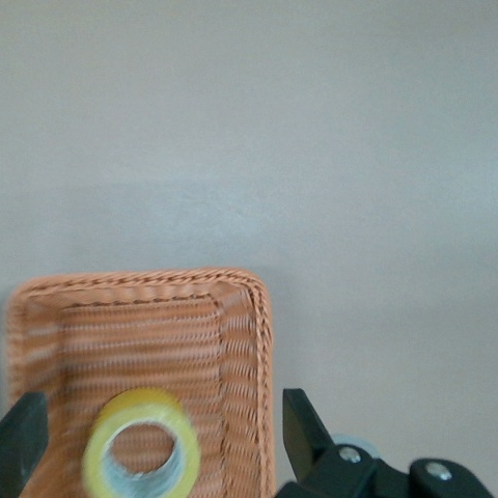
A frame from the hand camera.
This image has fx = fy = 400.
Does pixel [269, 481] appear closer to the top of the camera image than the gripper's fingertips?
no
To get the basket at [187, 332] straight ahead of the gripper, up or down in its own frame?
down
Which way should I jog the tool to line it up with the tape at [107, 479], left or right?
left
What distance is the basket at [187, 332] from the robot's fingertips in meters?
0.27 metres
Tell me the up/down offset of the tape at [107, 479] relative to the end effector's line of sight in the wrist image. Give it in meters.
down: 0.19 metres
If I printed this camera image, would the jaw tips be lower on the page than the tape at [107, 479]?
no
